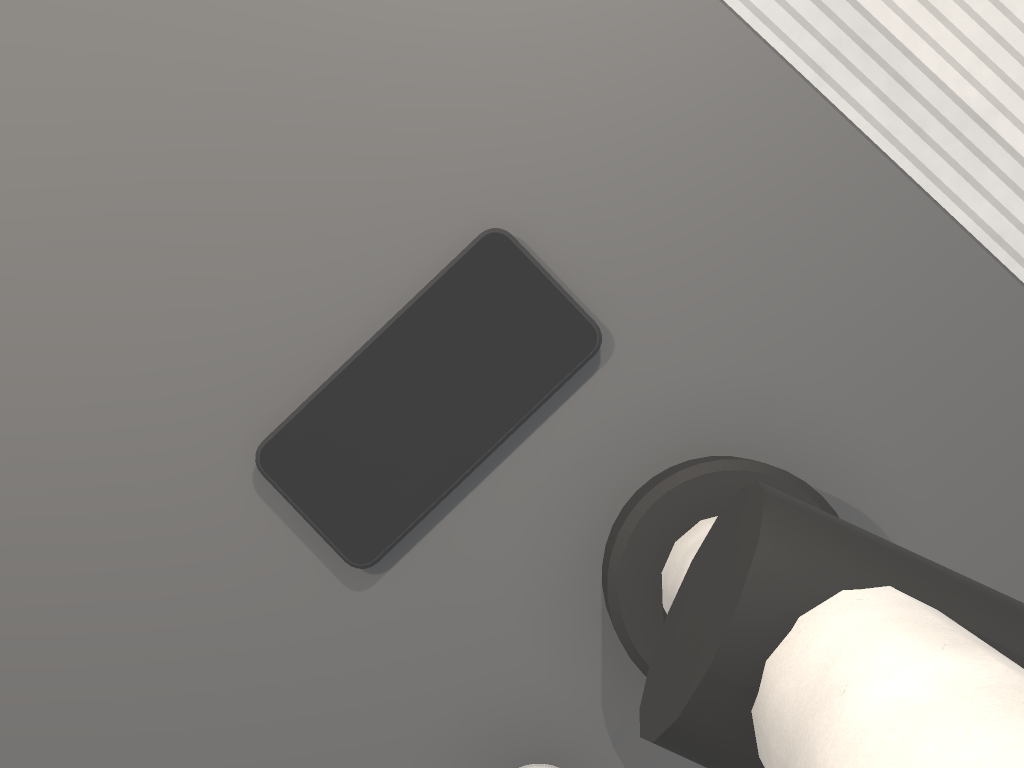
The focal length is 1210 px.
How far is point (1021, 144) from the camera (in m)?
1.261
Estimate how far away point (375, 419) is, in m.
0.497
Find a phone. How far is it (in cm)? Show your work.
Position in the image: (428, 398)
Opposite edges: (303, 518), (553, 279)
Size in pixels = √((553 − 303)² + (518 − 279)²) = 346 px
True size ≈ 14.2 cm
Distance = focal length × true size / size in pixels = 1210 × 14.2 / 346 = 49.7 cm
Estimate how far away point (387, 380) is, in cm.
49.8
